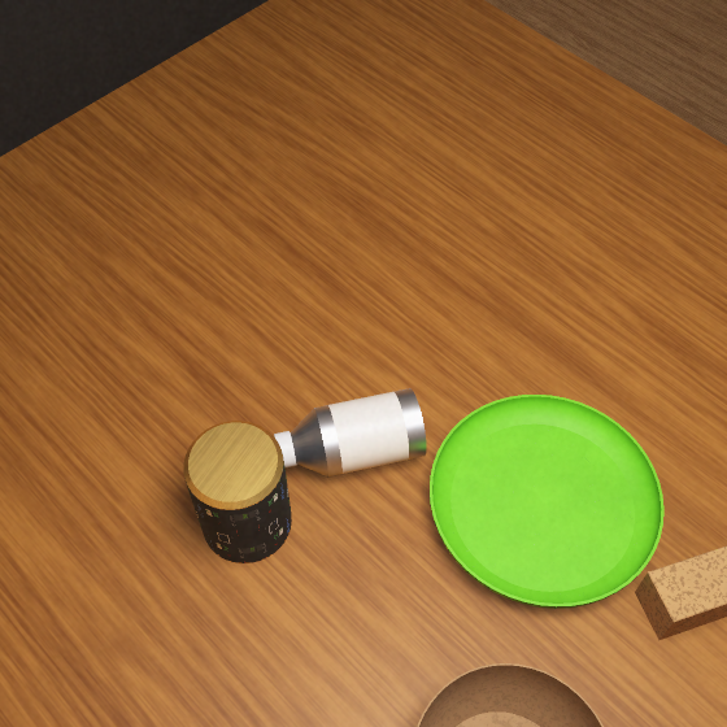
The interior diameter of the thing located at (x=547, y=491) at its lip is 186 mm.
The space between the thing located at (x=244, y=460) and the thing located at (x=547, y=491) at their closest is 114 mm.
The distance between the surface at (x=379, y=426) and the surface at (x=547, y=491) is 154 mm.
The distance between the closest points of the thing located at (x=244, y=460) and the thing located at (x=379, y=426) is 9 mm.
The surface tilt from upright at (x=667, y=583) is 90°.
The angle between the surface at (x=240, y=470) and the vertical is 90°.
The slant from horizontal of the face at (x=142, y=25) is 90°.
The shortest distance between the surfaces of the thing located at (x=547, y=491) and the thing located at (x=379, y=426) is 8 mm.
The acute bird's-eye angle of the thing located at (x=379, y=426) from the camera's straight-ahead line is 76°.
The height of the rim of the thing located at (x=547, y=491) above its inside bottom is 19 mm.
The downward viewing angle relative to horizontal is 57°.
